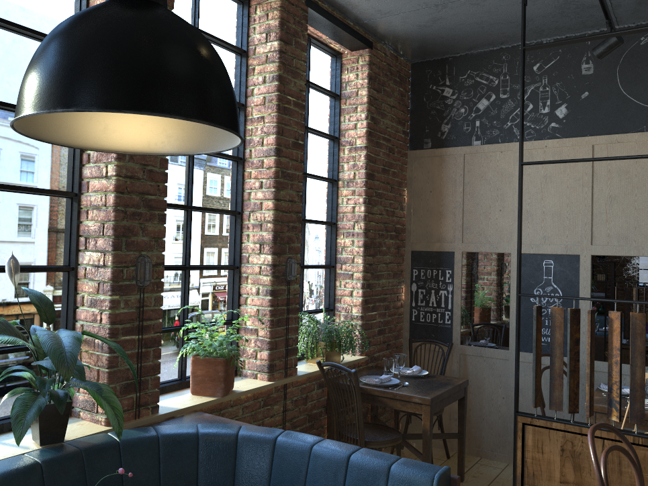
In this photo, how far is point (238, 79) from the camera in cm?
370

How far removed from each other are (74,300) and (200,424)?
0.81 m

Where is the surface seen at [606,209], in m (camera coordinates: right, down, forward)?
(2.04, -0.24, 4.54)

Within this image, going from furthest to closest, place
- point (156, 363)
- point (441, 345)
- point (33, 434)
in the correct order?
point (441, 345) → point (156, 363) → point (33, 434)

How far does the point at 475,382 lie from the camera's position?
196 inches

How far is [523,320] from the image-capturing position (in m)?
4.80

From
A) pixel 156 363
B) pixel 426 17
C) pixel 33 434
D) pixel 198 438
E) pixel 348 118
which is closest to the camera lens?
pixel 33 434

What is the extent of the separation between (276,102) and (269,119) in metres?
0.11

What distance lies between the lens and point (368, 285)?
15.4ft

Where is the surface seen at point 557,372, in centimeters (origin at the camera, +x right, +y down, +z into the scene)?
(112, 63, 302)

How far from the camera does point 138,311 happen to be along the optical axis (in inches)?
104

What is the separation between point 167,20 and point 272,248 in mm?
2409

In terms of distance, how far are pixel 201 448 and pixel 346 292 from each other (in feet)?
7.69

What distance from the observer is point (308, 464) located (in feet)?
7.93

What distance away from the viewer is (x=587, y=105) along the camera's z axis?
4.63 meters

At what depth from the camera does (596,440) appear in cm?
292

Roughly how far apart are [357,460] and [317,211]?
2500mm

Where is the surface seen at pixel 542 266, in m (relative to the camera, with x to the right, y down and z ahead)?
(1.66, 0.18, 4.74)

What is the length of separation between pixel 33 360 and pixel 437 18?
3.52 metres

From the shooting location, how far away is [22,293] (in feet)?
8.01

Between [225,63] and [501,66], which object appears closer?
[225,63]

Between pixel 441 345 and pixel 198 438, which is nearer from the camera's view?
pixel 198 438

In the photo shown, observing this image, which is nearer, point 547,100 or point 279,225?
point 279,225
